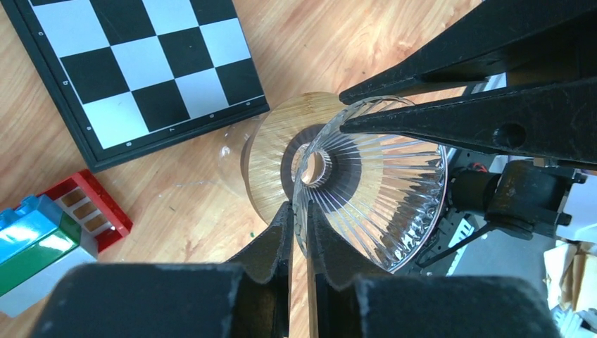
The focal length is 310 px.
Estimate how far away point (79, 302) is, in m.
0.031
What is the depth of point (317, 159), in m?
0.192
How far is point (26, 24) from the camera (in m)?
0.213
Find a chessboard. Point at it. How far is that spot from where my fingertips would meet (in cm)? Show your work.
Where the fingertips would meet: pixel (301, 207), depth ≈ 14.9 cm
Chessboard: pixel (143, 61), depth ≈ 24.4 cm
Ahead = object depth − fingertip depth = 24.4 − 14.9 = 9.5 cm
Right of the fingertips ≈ -12.8 cm
Down from the fingertips ≈ -10.7 cm
Total distance = √(ahead² + right² + down²) = √(9.5² + (-12.8)² + (-10.7)²) = 19.2 cm
